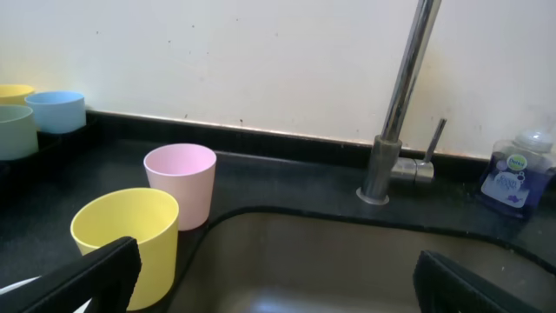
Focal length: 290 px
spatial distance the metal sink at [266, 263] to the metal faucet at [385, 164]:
22.6cm
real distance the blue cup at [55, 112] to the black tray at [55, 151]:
6.3cm
